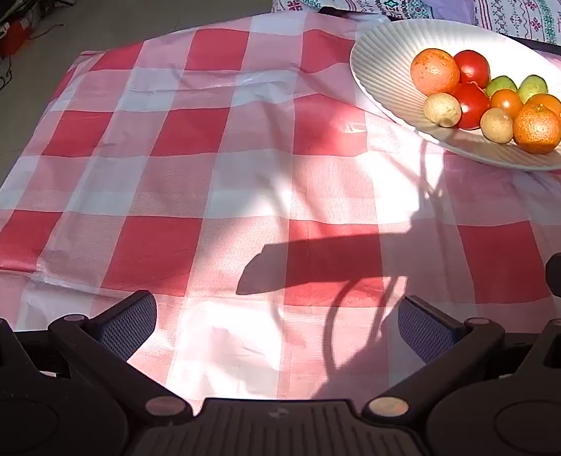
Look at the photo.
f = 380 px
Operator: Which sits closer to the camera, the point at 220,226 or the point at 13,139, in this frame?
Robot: point at 220,226
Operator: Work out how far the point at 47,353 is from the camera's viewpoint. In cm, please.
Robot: 8.2
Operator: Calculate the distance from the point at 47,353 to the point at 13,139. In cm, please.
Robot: 116.5
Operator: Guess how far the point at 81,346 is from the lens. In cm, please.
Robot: 7.7
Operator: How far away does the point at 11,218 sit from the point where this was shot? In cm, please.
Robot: 24.5
